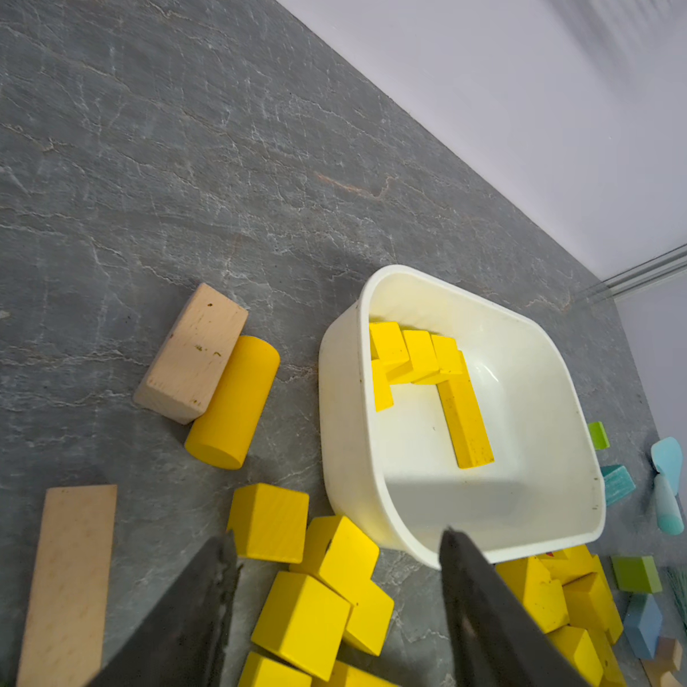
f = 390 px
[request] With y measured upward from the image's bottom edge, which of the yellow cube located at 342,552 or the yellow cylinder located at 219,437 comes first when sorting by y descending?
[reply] the yellow cylinder
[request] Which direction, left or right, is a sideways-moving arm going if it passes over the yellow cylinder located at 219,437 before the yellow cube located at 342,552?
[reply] right
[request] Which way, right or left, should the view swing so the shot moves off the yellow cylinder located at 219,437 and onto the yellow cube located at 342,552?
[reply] right
